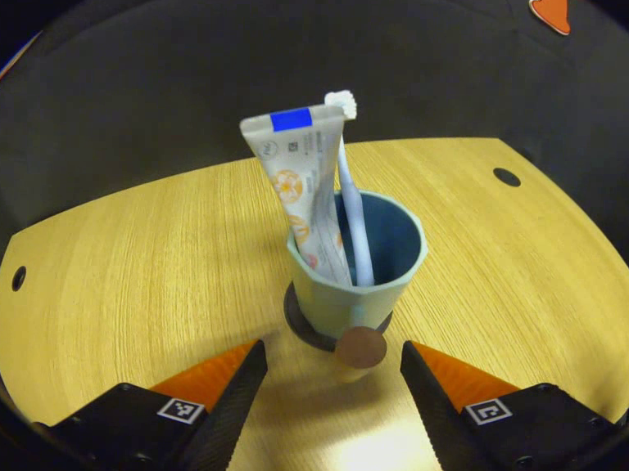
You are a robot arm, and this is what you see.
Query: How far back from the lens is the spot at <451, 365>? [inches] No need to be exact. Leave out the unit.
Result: 4
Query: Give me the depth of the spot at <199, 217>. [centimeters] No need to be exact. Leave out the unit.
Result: 29
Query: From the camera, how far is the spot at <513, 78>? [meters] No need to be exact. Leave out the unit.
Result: 0.27
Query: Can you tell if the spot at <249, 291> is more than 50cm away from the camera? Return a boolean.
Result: False
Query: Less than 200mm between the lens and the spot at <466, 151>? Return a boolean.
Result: False
